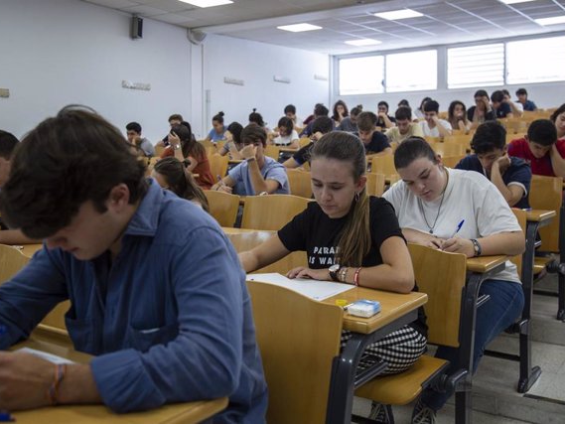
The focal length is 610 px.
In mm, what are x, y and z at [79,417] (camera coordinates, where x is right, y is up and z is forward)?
(-299, -303, 904)

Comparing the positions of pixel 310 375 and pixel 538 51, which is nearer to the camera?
pixel 310 375

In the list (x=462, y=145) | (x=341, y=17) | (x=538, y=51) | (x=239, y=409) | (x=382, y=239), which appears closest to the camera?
(x=239, y=409)

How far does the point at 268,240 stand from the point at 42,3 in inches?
317

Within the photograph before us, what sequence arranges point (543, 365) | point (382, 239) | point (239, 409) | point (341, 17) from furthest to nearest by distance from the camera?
1. point (341, 17)
2. point (543, 365)
3. point (382, 239)
4. point (239, 409)

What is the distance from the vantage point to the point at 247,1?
924 centimetres

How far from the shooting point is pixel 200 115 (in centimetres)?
1186

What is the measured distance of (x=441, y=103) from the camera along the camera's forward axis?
14.9 metres

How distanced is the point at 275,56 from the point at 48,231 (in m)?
13.6

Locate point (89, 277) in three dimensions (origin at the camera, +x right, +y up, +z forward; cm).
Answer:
(-37, -13, 117)

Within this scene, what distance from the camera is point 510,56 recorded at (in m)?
13.8

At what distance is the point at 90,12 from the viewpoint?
31.1ft

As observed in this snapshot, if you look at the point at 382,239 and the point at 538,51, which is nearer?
the point at 382,239

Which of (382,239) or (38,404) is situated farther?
(382,239)

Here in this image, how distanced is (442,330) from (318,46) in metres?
13.0

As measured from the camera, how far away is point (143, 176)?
1.06m

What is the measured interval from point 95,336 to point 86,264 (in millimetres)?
137

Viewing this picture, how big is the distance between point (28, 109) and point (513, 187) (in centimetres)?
744

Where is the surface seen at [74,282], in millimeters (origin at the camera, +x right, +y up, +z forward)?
(-402, -137, 1188)

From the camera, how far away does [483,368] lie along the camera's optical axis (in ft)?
9.91

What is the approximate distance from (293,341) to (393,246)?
0.52 metres

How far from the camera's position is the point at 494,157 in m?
3.13

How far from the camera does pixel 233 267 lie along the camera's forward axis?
1.05 m
